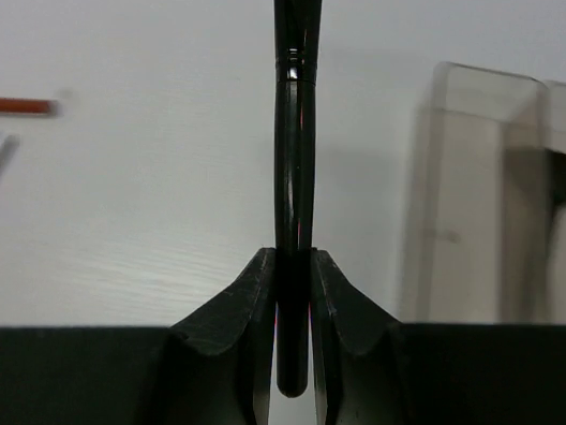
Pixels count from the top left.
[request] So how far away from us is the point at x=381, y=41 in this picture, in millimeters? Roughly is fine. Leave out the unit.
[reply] 377
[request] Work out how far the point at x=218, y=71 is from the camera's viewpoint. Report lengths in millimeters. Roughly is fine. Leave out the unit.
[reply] 361
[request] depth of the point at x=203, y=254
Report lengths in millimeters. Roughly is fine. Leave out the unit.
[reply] 316
